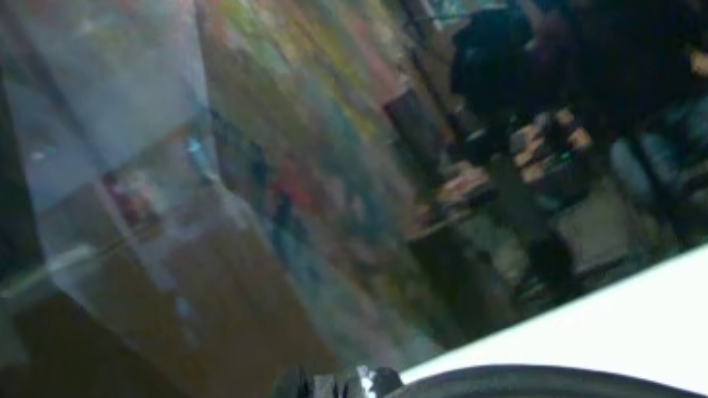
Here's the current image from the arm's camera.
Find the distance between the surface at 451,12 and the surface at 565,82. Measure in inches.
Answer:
About 4.1in apart.
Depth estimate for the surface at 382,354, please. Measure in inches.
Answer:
It's about 22.9in away.
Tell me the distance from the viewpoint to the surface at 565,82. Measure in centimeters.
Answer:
Looks like 48.7cm.
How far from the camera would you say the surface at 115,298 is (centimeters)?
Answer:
Depth: 61.9cm.
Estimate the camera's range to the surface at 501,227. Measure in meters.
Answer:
0.528m, roughly.
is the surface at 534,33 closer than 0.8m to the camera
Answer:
yes
